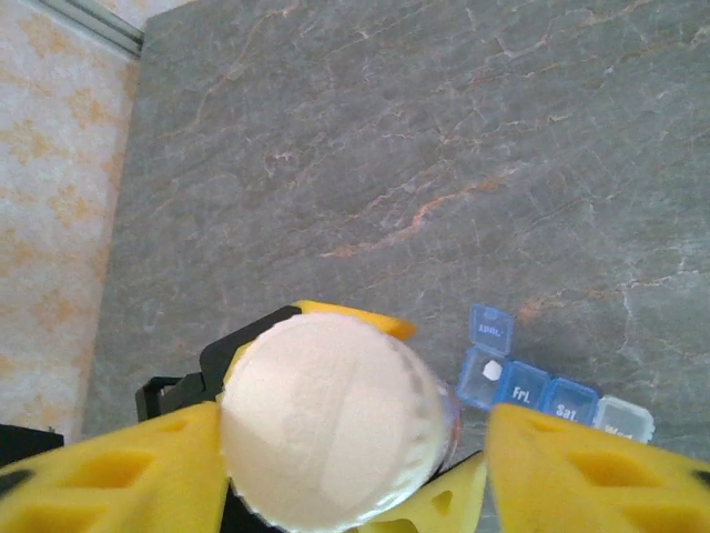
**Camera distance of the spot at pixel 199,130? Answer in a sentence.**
The z-distance from the camera to the spot at pixel 199,130 is 51.8 cm.

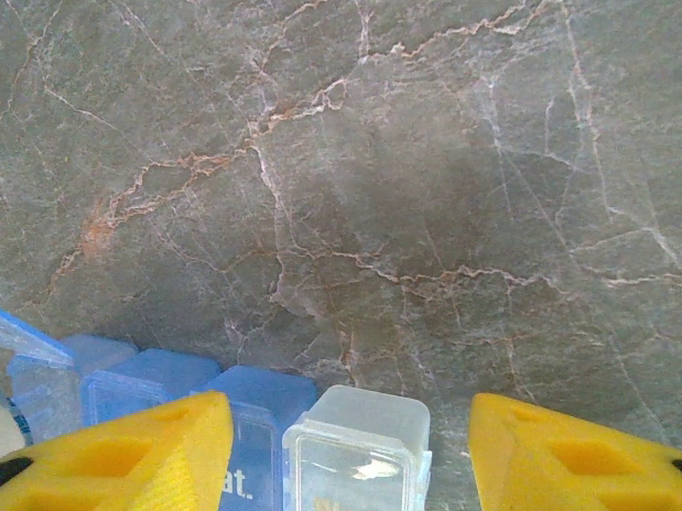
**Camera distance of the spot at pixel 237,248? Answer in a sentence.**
The z-distance from the camera to the spot at pixel 237,248 is 11.3 cm.

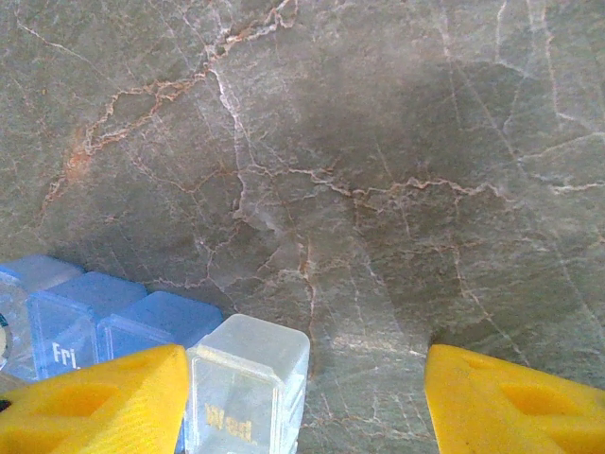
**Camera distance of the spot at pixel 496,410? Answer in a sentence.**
The z-distance from the camera to the spot at pixel 496,410 is 6.2 cm.

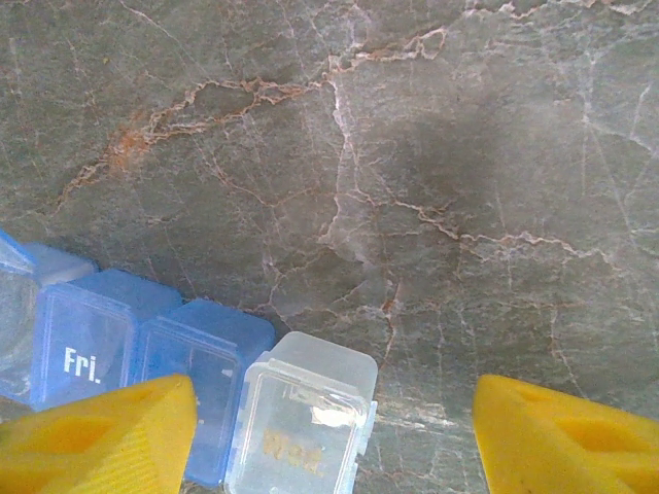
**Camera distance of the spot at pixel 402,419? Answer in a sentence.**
The z-distance from the camera to the spot at pixel 402,419 is 10.7 cm.

